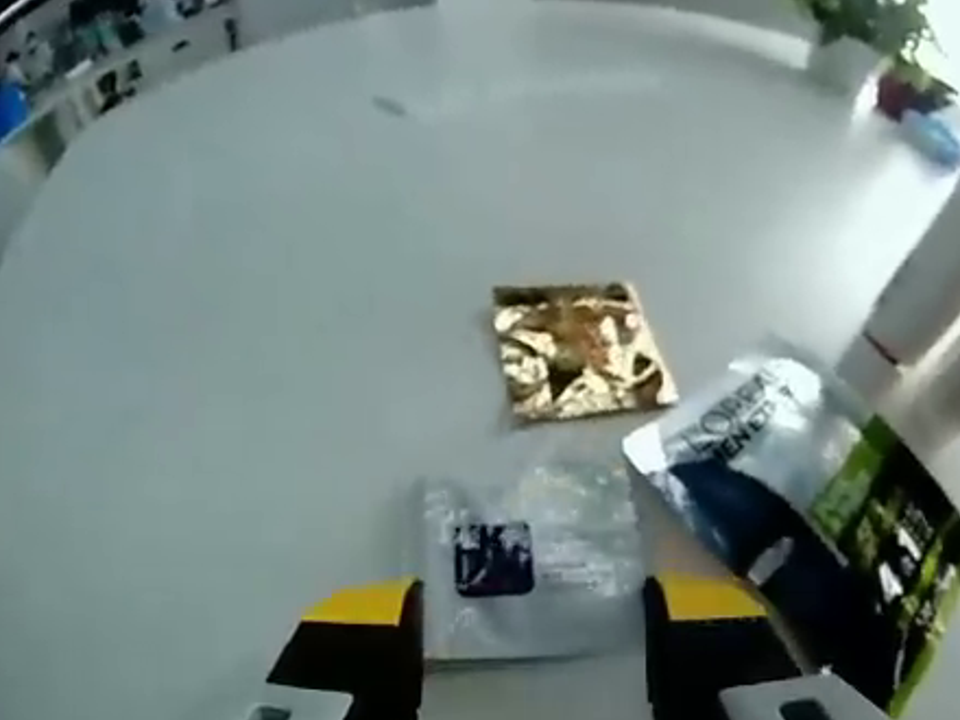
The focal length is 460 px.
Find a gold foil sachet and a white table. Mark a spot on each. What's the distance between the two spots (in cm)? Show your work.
Gold foil sachet: pixel (583, 350), depth ~ 18.0 cm
White table: pixel (210, 391), depth ~ 16.2 cm
Offset in the image plane ~ 15.4 cm
Depth offset = 18.0 - 16.2 = 1.8 cm
Straight-line distance = sqrt(offset in the image plane**2 + depth offset**2) = sqrt(15.4**2 + 1.8**2) = 15.5 cm
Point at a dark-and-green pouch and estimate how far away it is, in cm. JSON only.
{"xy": [817, 500], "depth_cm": 14.1}
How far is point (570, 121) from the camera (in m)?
0.311
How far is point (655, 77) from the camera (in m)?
0.414
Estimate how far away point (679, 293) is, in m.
0.205
